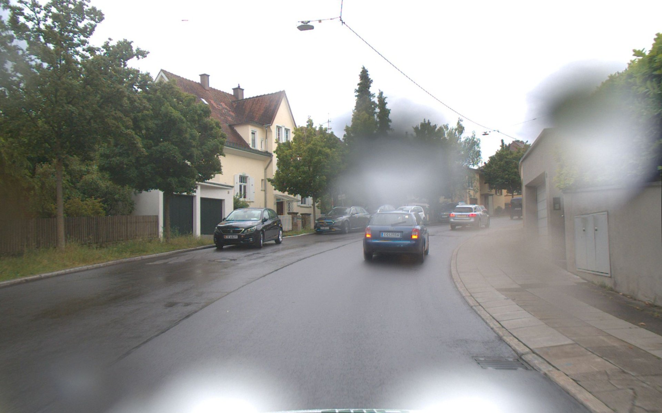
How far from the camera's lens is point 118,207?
81.8ft

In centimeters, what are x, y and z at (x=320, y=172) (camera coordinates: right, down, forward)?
(-96, -176, 3307)

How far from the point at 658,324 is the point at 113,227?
20731mm

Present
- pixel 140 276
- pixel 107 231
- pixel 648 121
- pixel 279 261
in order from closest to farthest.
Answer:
pixel 648 121 < pixel 140 276 < pixel 279 261 < pixel 107 231

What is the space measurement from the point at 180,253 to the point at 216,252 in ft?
4.58

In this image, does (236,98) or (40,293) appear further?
(236,98)

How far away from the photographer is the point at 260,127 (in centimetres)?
4013

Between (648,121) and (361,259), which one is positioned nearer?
(648,121)

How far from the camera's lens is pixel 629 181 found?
8488 millimetres

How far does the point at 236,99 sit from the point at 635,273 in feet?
130

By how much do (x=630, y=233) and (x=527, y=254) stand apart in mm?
7453

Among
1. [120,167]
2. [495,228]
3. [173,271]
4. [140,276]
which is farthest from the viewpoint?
[495,228]

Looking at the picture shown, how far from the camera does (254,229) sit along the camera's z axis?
20.5 metres

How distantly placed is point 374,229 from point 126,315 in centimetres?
803

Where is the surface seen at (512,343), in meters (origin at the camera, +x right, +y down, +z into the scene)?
(2.04, 1.56, 6.48)

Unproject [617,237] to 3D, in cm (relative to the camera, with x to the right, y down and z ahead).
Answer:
(474, 56, 940)

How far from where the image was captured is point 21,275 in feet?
40.8

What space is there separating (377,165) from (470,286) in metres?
29.7

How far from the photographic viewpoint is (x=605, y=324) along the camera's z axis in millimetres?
6880

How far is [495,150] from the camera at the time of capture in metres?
69.5

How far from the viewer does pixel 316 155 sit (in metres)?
33.6

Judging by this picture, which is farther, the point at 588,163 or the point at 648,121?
the point at 588,163

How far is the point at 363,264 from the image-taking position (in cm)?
1515
